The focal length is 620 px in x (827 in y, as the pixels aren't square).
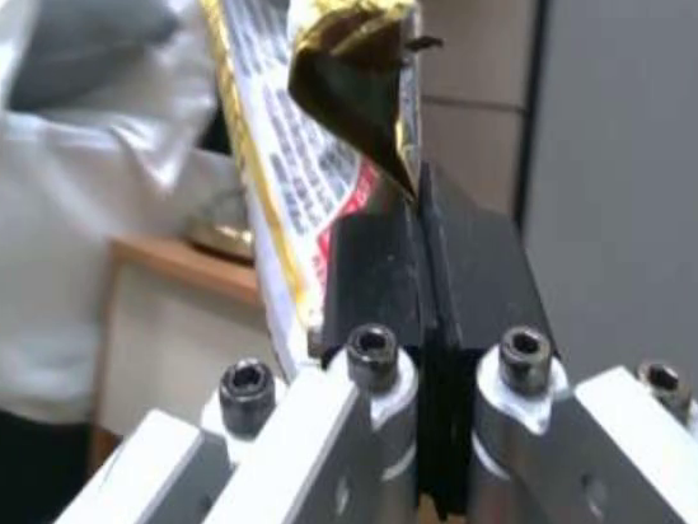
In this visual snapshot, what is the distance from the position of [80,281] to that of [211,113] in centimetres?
24.9

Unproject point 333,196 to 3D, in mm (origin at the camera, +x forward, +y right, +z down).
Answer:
(137, -3, -11)

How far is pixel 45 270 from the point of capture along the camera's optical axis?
25.31 inches

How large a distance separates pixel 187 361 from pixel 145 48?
283mm

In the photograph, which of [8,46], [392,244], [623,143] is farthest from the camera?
[623,143]

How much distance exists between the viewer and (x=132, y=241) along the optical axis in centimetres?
67.0

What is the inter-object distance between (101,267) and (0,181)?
0.408ft

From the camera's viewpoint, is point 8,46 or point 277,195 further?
point 8,46

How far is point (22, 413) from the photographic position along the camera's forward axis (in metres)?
0.677

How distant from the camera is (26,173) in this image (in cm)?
61.5

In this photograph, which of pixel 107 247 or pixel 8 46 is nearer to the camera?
pixel 8 46

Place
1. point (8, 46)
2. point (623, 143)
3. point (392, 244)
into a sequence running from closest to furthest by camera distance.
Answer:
point (392, 244), point (8, 46), point (623, 143)

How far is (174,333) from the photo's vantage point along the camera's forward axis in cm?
61.1

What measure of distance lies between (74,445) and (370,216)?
0.726 metres

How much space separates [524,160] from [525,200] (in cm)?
3.6

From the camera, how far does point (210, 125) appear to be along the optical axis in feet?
2.703

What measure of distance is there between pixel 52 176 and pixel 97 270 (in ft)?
0.292

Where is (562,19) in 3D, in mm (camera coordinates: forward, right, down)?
(703, 250, -213)

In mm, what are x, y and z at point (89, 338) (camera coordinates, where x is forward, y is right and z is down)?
(685, -283, 62)

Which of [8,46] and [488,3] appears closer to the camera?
[8,46]

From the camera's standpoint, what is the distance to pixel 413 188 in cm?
13.3

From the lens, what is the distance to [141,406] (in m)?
0.648

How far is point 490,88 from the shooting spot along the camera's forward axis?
29.96 inches
